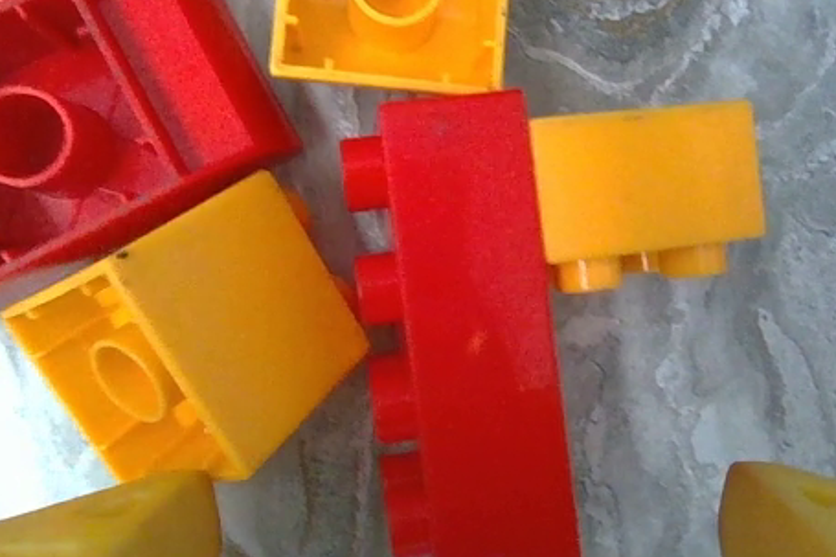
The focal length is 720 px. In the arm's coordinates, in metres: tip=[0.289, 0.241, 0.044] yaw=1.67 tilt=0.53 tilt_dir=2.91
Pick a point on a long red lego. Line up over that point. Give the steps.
Long red lego: at (471, 341)
Spot straight below the gripper: (471, 502)
Error right in the picture ≈ -0.001 m
Error up in the picture ≈ 0.021 m
Picture right, in the arm's axes = (cos(yaw), sin(yaw)) = (cos(1.67), sin(1.67)) = (-0.099, 0.995)
Picture up, in the arm's axes = (-sin(yaw), cos(yaw)) = (-0.995, -0.099)
Move = error right × picture right + error up × picture up = -0.001 × (-0.099, 0.995) + 0.021 × (-0.995, -0.099) = (-0.021, -0.003) m
Goal = tip + move = (0.289, 0.241) + (-0.021, -0.003) = (0.268, 0.238) m
Distance to move = √((-0.021)² + (-0.003)²) = 0.021 m
Lined up already (within 0.02 m)? 0.021 ≥ 0.02, so no
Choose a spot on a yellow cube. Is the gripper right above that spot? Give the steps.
Yellow cube: at (195, 322)
Spot straight below the gripper: (471, 502)
Error right in the picture ≈ -0.034 m
Error up in the picture ≈ 0.024 m
Picture right, in the arm's axes = (cos(yaw), sin(yaw)) = (cos(1.67), sin(1.67)) = (-0.099, 0.995)
Picture up, in the arm's axes = (-sin(yaw), cos(yaw)) = (-0.995, -0.099)
Move = error right × picture right + error up × picture up = -0.034 × (-0.099, 0.995) + 0.024 × (-0.995, -0.099) = (-0.021, -0.036) m
Goal = tip + move = (0.289, 0.241) + (-0.021, -0.036) = (0.268, 0.205) m
Distance to move = √((-0.021)² + (-0.036)²) = 0.042 m
Lined up (within 0.02 m)? 0.042 ≥ 0.02, so no
